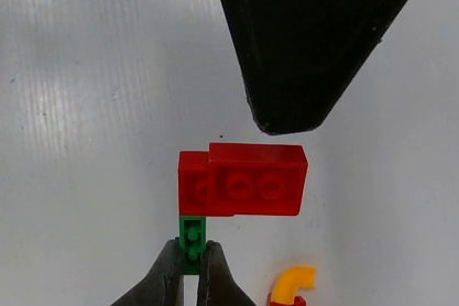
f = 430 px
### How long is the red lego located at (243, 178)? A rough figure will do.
approximately 3 centimeters

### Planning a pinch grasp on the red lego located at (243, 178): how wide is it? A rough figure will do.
approximately 2 centimeters

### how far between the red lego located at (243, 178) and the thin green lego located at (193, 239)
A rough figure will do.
approximately 4 centimeters

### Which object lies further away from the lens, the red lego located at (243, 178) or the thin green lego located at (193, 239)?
the thin green lego

